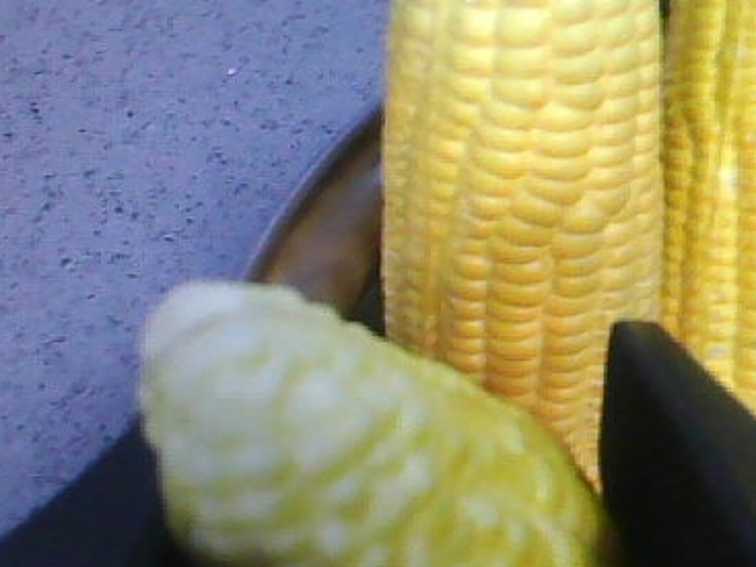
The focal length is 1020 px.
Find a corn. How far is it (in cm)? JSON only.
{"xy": [524, 184], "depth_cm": 15.0}
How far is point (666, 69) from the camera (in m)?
0.202
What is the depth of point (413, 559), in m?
0.080
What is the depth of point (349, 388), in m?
0.083
